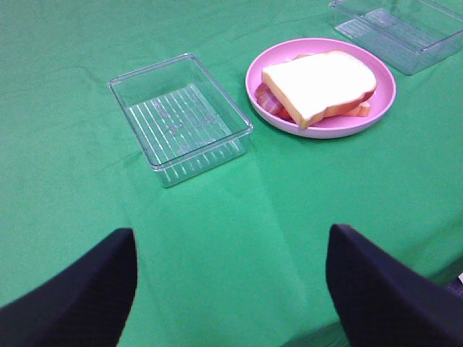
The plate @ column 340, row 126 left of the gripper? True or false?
False.
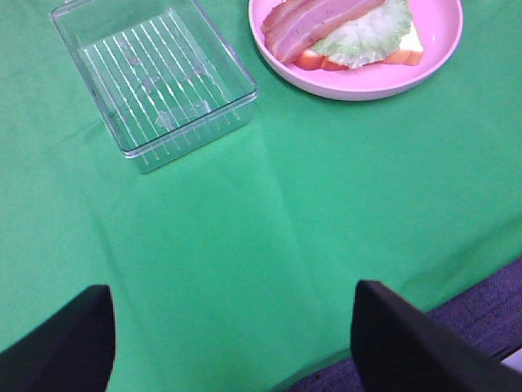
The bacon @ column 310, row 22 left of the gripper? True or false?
False.
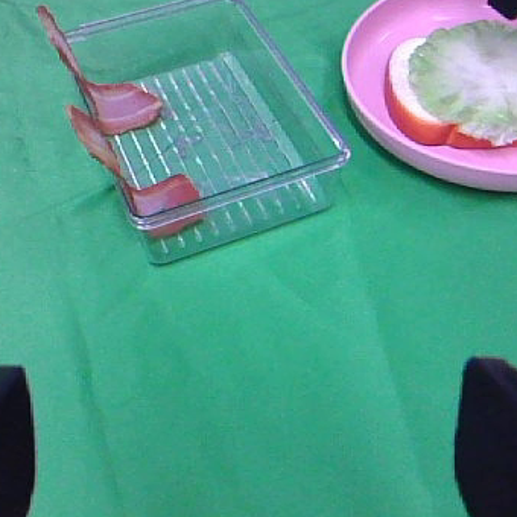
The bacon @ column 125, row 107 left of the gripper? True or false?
True.
